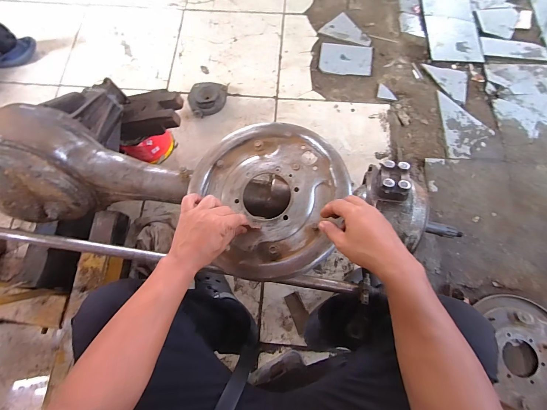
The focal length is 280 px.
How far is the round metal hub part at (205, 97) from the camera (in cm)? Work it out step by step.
Edges: (187, 98), (226, 98)
Actual size ≈ 13.8 cm
Size in pixels = 226 - 187 = 39 px
Distance from the camera = focal length * actual size / size in pixels = 280 * 13.8 / 39 = 99.1 cm
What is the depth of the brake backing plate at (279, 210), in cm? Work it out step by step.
Edges: (187, 192), (351, 192)
Actual size ≈ 30.5 cm
Size in pixels = 351 - 187 = 164 px
Distance from the camera = focal length * actual size / size in pixels = 280 * 30.5 / 164 = 52.1 cm
